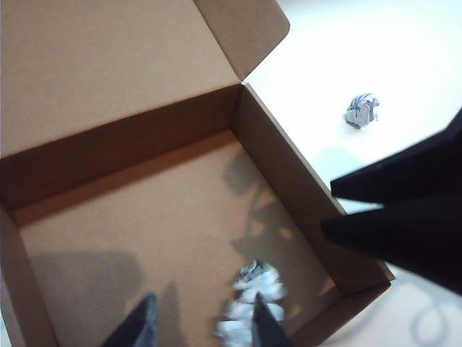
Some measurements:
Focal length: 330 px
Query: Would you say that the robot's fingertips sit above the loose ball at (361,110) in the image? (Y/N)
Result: N.
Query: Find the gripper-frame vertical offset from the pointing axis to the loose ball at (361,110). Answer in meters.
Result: The up/down move of the end effector in its own frame that lines it up with the loose ball at (361,110) is 0.03 m down.
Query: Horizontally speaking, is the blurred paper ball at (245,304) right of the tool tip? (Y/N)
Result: Y
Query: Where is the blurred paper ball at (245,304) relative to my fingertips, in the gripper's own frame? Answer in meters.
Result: The gripper should go 0.01 m to the right, 0.12 m down and 0.10 m forward.
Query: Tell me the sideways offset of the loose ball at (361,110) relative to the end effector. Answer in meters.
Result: My estimate is 0.14 m to the right.
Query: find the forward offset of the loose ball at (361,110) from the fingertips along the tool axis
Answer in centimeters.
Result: Looks like 27 cm.
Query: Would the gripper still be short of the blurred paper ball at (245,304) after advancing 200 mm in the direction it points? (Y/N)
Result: N
